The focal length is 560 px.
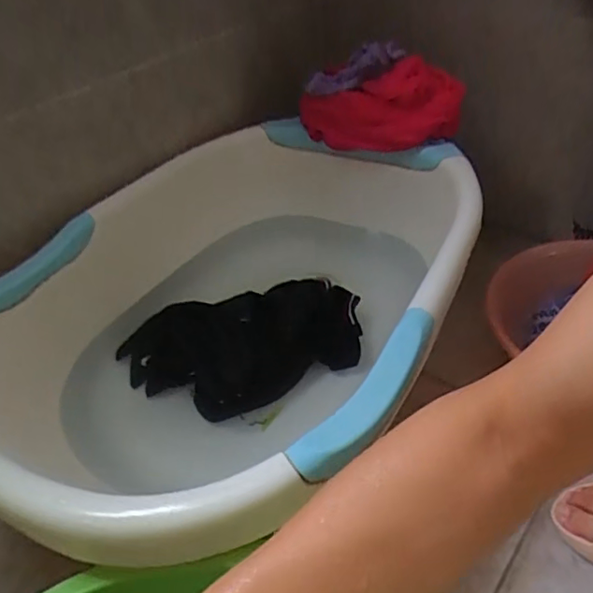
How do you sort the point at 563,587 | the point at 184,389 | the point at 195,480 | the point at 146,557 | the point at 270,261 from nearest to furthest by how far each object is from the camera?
the point at 146,557
the point at 563,587
the point at 195,480
the point at 184,389
the point at 270,261

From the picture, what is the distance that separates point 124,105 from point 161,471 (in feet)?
1.784

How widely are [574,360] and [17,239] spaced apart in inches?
27.20

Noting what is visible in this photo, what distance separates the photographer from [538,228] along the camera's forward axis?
100.3 cm

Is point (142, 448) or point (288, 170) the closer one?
point (142, 448)

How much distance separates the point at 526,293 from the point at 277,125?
1.497 feet

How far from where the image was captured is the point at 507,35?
0.796m

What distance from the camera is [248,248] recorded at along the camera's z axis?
0.891 meters

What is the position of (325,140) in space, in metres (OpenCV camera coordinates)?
(0.046, -0.244, 0.882)

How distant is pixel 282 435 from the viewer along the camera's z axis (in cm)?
68.1

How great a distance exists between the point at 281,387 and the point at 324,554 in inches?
16.95

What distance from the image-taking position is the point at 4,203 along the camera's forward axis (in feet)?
2.278

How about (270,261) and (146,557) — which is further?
(270,261)

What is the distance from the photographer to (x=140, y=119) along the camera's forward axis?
3.052 ft

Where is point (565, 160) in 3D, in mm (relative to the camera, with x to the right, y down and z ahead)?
(452, -229, 945)

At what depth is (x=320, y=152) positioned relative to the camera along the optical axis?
90.2 centimetres

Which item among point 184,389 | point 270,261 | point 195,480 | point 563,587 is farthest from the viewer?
point 270,261

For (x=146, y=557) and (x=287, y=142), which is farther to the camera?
(x=287, y=142)

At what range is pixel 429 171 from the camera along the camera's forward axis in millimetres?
813

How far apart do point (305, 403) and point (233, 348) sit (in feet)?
0.392

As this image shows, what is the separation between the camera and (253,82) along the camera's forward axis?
0.885m

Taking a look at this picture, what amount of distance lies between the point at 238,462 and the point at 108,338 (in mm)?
253

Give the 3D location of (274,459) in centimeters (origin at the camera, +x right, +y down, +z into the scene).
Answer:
(-1.7, 12.4, 42.6)
